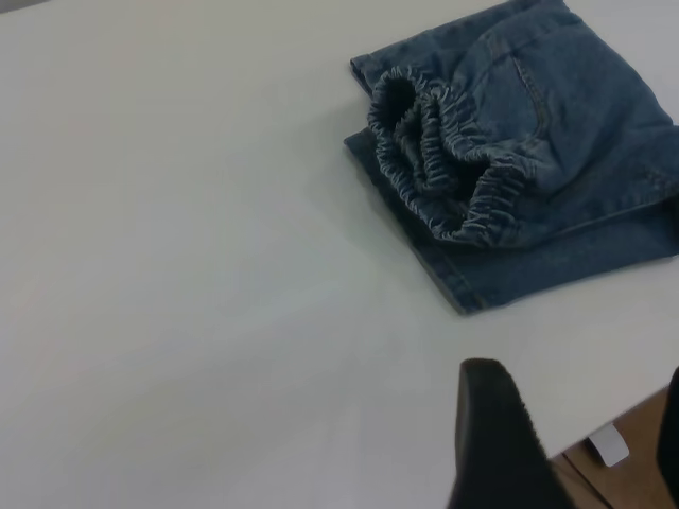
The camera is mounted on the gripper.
(1) Estimate the real-world distance between the pants near (508, 159) and the surface at (547, 311). (in centimetres) Reply in plain English.
Solution: My estimate is 11.8 centimetres.
(2) Tell me the distance between the camera and the pants near (508, 159). (in centimetres) Reply in plain English.
Solution: 44.8 centimetres or so.
(3) How much distance separates the camera from the surface at (274, 296) (centimetres)? Reply in plain English.
Solution: I'd estimate 47.2 centimetres.
(4) Say the depth of the surface at (547, 311). (in centimetres) Reply in plain English.
Solution: Depth: 48.2 centimetres.
(5) Work out how far the surface at (44, 238) is from the camera's viewpoint. (in centimetres) Reply in plain English.
Solution: 49.2 centimetres, roughly.
(6) Estimate the distance between the camera and the surface at (448, 381). (in centimetres) Reply in plain English.
Solution: Depth: 44.6 centimetres.
(7) Measure the surface at (274, 296) to the surface at (448, 381), straight line. (in centimetres) Reply in plain English.
Solution: Somewhere around 13.7 centimetres.
(8) what is distance between the surface at (606, 337) and the surface at (537, 293)
(in centimetres) Reply in plain English.
Solution: Straight line: 5.7 centimetres.
